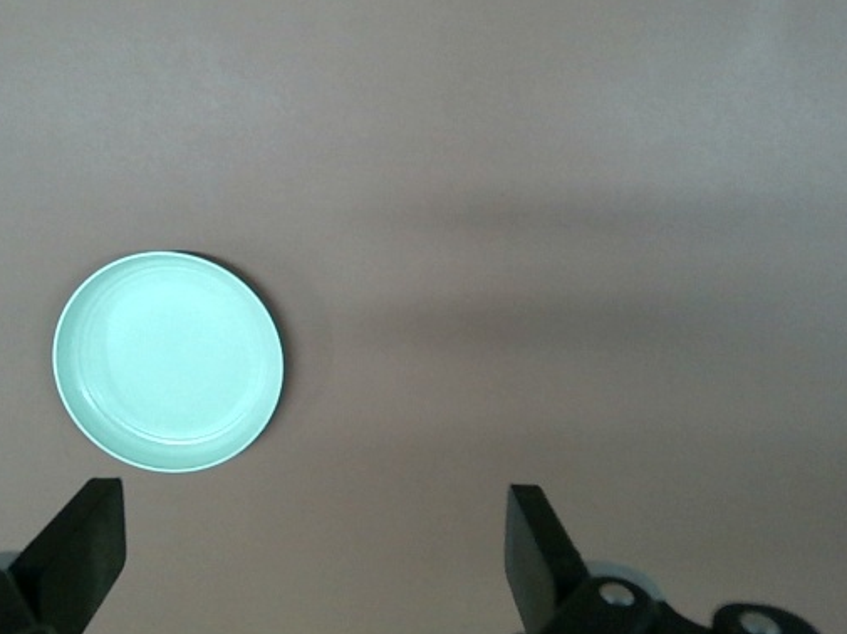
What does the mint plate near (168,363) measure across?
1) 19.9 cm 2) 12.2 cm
1) 19.9 cm
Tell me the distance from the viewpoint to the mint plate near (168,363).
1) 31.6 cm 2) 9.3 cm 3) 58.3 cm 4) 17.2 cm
3) 58.3 cm
